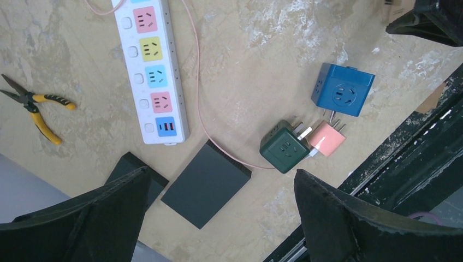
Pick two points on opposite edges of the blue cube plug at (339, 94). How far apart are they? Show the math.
Physical span ≈ 5.9 cm
Endpoints: (334, 110), (349, 67)
Span in pixels = √((349 − 334)² + (110 − 67)²) = 46 px
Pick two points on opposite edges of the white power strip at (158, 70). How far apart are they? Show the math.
Physical span ≈ 8.1 cm
Endpoints: (129, 76), (178, 67)
Span in pixels = √((178 − 129)² + (76 − 67)²) = 50 px
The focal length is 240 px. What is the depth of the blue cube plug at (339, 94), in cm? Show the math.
Distance = focal length × physical span ÷ span in pixels = 240 × 5.9 ÷ 46 = 30.8 cm
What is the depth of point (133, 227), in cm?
11.8
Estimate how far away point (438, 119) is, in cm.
36.3
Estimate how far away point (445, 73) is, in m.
0.34
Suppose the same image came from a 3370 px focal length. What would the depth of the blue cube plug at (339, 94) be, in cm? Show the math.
Distance = focal length × physical span ÷ span in pixels = 3370 × 5.9 ÷ 46 = 432.2 cm
